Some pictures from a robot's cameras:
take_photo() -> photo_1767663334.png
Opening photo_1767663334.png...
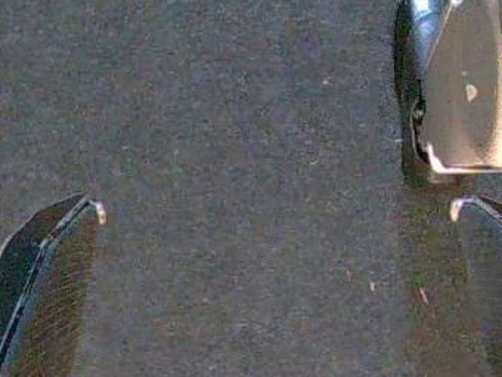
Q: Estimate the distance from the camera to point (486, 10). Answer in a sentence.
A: It's 0.253 meters away.
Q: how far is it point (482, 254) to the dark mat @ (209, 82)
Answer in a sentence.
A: They're about 0.497 meters apart.
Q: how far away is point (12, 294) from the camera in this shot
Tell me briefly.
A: 0.077 meters, roughly.
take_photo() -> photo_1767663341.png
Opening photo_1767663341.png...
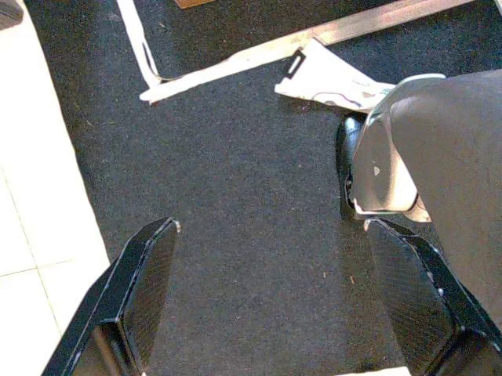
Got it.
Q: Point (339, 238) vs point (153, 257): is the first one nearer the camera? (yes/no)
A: No
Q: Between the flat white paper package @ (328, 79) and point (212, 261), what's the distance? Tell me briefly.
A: ~0.401 meters
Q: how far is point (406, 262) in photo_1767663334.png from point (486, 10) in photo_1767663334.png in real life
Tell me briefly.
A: 0.406 meters or so.
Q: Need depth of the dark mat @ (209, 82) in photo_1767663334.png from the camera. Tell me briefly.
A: Close to 0.582 meters.
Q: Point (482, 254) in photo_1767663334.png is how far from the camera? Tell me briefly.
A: Around 0.105 meters.
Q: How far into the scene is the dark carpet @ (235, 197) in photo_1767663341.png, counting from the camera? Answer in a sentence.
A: It's roughly 0.604 meters from the lens.
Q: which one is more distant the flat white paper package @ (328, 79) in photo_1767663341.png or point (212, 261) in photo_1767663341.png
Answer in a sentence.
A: Point (212, 261) in photo_1767663341.png is deeper.
